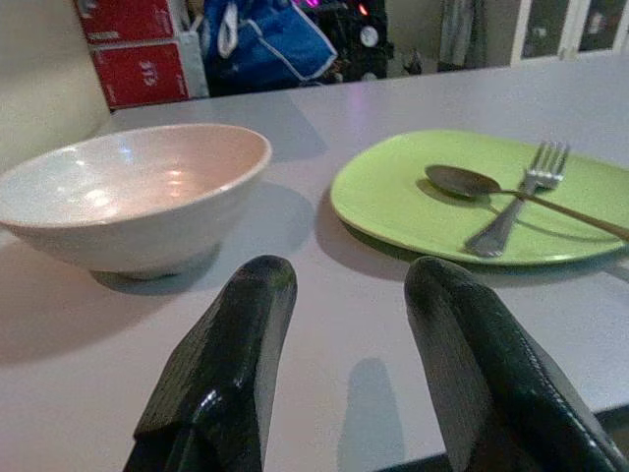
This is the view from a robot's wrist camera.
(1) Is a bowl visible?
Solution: Yep.
